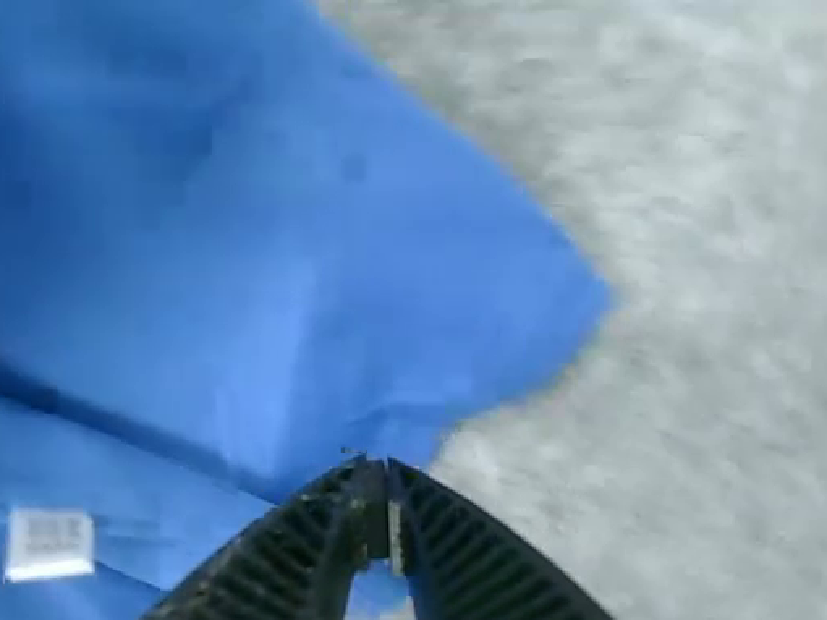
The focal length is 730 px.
Give me the width of the white label, please. Report lengths in cm. Answer in a sentence.
The white label measures 2.1 centimetres across.

Could you estimate how far the blue shirt is from the camera, in cm? Answer in a sentence.
The estimated depth of the blue shirt from the camera is 17.6 centimetres.

How much distance separates the camera from the white label, in cm? Answer in a sentence.
In camera coordinates, the white label has a depth of 18.8 centimetres.

